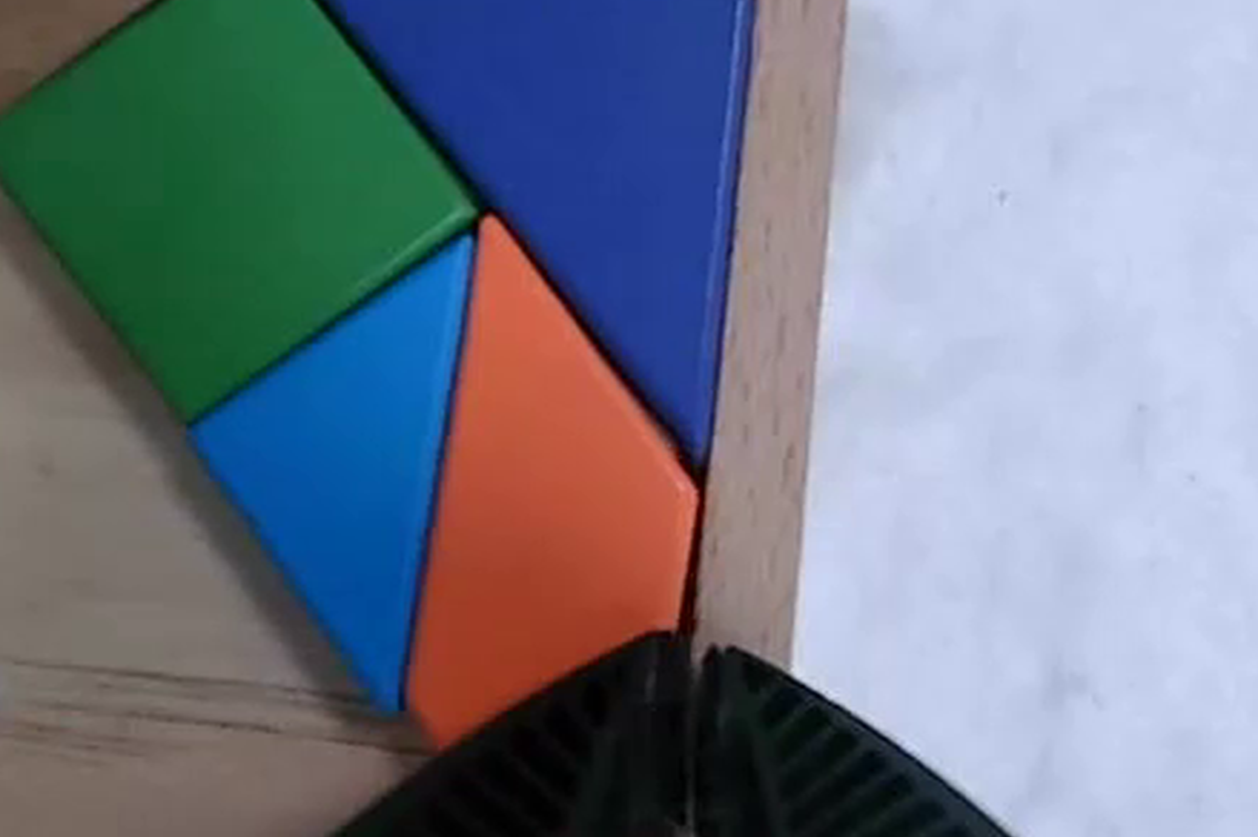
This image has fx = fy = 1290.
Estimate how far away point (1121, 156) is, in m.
0.147
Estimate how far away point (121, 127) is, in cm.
13.3
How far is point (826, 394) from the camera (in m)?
0.144
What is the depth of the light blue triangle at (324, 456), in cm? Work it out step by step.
Actual size ≈ 2.5 cm
Endpoints: (189, 434), (435, 474)
Apparent size = √((435 − 189)² + (474 − 434)²) = 249 px
Depth = focal length × actual size / apparent size = 1290 × 2.5 / 249 = 13.0 cm
